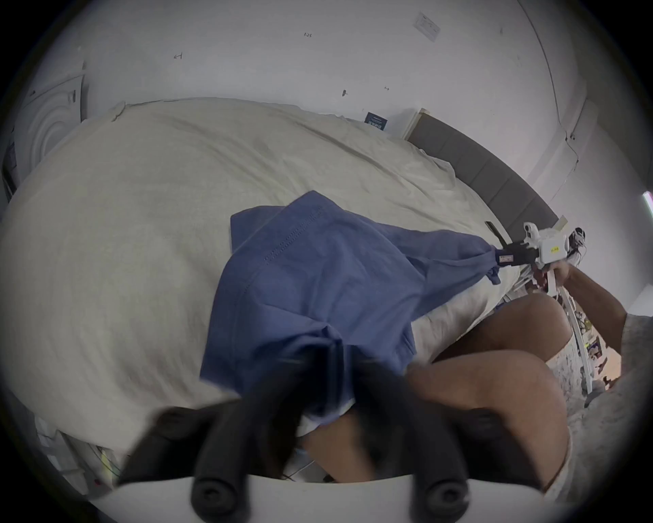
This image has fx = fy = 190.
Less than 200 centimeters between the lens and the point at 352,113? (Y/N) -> Y
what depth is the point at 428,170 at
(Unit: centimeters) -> 74.8 centimeters
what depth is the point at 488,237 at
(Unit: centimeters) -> 55.9 centimeters
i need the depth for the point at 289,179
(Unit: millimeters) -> 277 millimeters
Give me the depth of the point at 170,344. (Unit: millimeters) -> 106 millimeters
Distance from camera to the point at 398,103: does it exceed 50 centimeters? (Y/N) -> Y
